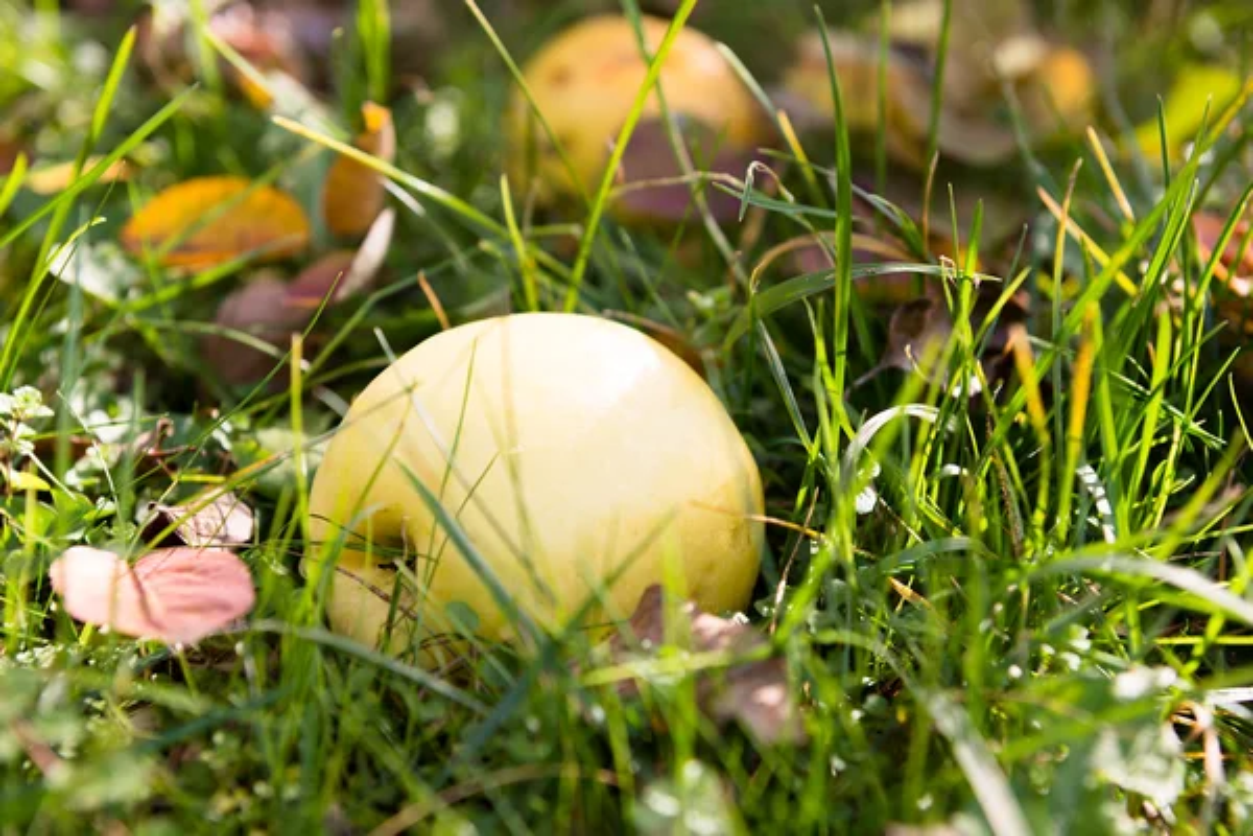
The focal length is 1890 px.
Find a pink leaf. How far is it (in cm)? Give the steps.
Pixel: (155, 592)
Endpoints: (53, 586), (253, 596)
Apparent span = √((253 - 53)² + (596 - 586)²) = 200 px
True span ≈ 3.2 cm
Distance = focal length × true span / apparent span = 1890 × 3.2 / 200 = 30.2 cm
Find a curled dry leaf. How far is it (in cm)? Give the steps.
Pixel: (731, 684)
Endpoints: (635, 611), (805, 734)
Apparent span = √((805 - 635)² + (734 - 611)²) = 210 px
True span ≈ 3.2 cm
Distance = focal length × true span / apparent span = 1890 × 3.2 / 210 = 28.8 cm
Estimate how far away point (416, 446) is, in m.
0.323
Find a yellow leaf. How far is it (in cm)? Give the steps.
Pixel: (218, 224)
Endpoints: (122, 230), (308, 220)
Apparent span = √((308 - 122)² + (230 - 220)²) = 186 px
True span ≈ 4.4 cm
Distance = focal length × true span / apparent span = 1890 × 4.4 / 186 = 44.7 cm
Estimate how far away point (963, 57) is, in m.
0.505
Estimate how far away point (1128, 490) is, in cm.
33.5
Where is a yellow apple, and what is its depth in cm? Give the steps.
Pixel: (533, 485)
Endpoints: (312, 511), (750, 456)
Apparent span = √((750 - 312)² + (511 - 456)²) = 441 px
True span ≈ 7.5 cm
Distance = focal length × true span / apparent span = 1890 × 7.5 / 441 = 32.1 cm
